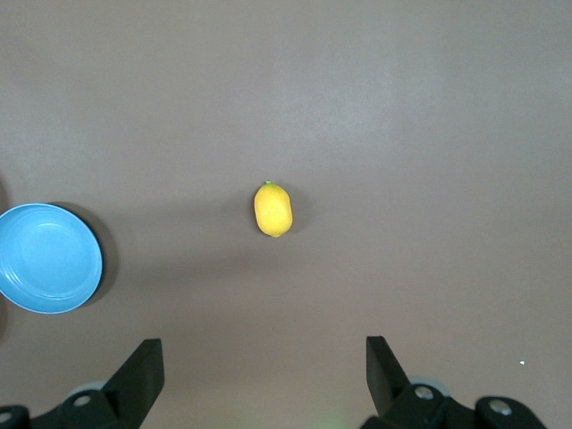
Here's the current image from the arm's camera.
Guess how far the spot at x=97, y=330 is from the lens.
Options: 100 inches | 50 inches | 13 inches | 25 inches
25 inches
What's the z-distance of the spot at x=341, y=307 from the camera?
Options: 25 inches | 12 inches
25 inches
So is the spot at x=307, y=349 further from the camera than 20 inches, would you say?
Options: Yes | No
Yes
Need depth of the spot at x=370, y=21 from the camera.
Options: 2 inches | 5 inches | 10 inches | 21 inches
21 inches
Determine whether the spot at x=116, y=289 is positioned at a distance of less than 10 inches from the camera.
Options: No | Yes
No
